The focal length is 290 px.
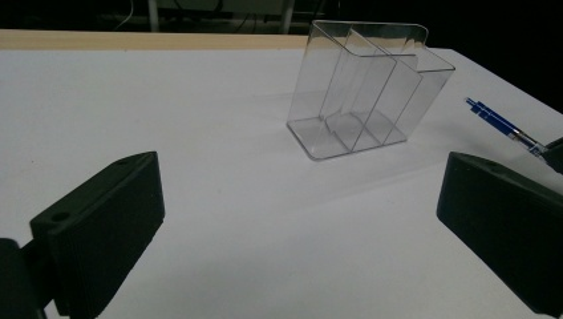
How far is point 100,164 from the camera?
0.22 metres

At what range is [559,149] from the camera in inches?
10.45

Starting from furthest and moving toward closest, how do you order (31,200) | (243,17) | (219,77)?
(243,17), (219,77), (31,200)

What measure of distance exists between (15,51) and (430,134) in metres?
0.46

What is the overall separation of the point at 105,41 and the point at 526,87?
0.88m

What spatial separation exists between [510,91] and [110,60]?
0.60 meters

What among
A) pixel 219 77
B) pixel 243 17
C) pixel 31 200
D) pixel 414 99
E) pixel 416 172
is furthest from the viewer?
pixel 243 17

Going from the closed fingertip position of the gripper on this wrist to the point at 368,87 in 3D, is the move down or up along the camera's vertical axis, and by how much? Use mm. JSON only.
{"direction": "up", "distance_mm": 57}

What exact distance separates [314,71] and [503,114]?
342mm

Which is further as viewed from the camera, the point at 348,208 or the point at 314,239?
the point at 348,208

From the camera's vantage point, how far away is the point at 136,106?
0.886 ft

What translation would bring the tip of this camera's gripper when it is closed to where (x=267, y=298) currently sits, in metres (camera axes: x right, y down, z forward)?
(-0.018, 0.080, 0.059)

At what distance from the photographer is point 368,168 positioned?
271mm

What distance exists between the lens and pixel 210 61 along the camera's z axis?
357 millimetres

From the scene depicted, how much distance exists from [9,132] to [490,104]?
0.57 metres

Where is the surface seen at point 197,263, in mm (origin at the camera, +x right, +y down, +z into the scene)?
(-52, 64, 177)

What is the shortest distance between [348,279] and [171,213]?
12.7 cm

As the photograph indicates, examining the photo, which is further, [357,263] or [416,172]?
[416,172]

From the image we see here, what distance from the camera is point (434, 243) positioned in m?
0.22

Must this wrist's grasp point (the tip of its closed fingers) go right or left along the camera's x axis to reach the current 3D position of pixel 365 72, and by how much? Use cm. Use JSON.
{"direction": "right", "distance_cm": 5.0}

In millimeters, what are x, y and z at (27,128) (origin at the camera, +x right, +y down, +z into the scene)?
(-203, -25, 228)

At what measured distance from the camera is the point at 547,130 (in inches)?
15.93

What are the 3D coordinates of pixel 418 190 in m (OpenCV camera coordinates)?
(0.125, 0.028, 0.262)

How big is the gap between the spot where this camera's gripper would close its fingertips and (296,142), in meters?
0.17

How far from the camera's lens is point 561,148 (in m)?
0.27

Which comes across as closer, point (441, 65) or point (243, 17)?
point (441, 65)

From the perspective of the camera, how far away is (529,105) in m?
0.46
